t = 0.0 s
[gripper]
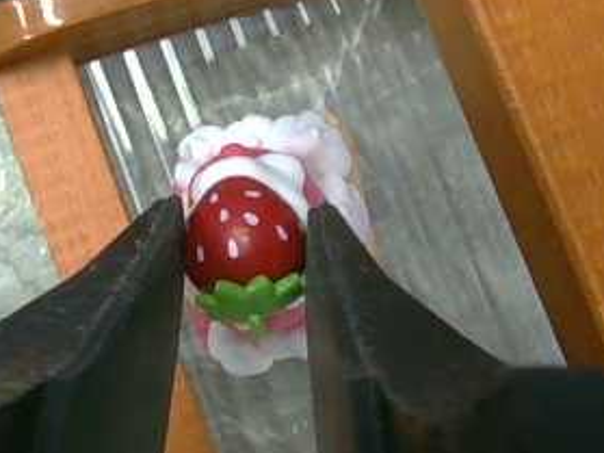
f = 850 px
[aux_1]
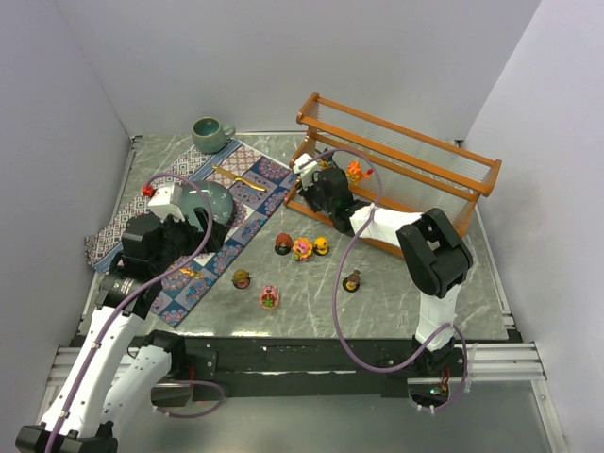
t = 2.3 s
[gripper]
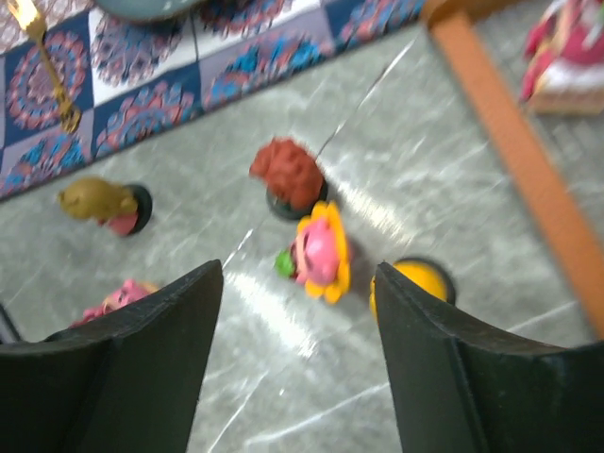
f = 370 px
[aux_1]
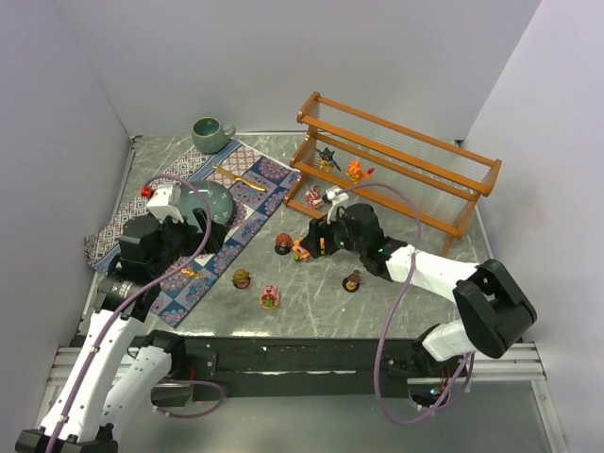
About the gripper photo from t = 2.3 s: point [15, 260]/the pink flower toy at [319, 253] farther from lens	point [15, 260]
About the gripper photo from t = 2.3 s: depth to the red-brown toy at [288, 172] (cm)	21.6
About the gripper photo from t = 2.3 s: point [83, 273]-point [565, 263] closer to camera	point [565, 263]
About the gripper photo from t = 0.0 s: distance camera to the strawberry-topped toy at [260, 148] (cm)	16.5
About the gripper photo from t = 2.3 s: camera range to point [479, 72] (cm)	22.4
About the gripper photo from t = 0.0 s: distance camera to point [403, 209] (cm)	24.9
